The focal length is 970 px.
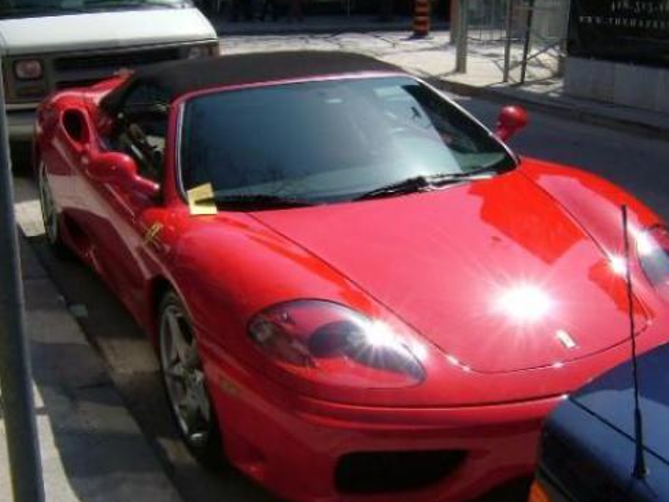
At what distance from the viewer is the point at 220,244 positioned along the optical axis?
3.56 m

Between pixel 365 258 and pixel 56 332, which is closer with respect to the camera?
pixel 365 258

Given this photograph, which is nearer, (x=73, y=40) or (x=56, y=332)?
(x=56, y=332)

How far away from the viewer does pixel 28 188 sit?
8.21 meters

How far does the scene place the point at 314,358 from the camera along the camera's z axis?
300 cm

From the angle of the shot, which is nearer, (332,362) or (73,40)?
(332,362)

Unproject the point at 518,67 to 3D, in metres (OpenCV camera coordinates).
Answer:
(3.21, -3.18, 16.84)

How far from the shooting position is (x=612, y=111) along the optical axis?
12.1 meters

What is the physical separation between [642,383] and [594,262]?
1544mm

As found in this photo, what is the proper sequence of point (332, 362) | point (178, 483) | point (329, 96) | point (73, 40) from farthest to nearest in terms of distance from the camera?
1. point (73, 40)
2. point (329, 96)
3. point (178, 483)
4. point (332, 362)

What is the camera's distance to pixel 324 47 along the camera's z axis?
22795 millimetres

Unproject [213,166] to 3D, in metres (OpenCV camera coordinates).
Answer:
(-0.51, -0.36, 4.11)

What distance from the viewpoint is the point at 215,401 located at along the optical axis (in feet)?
10.9

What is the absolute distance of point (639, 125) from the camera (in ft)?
36.9

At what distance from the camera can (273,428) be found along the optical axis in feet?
9.98

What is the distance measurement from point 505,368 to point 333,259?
30.1 inches

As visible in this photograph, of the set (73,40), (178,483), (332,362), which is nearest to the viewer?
(332,362)

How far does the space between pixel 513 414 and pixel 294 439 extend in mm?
666

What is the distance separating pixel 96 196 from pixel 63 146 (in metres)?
0.85

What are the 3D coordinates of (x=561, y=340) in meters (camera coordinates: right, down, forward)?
(0.72, 0.29, 3.10)

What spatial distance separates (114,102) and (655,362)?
3933 mm

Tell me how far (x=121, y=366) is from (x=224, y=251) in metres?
1.38

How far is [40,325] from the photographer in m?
4.91
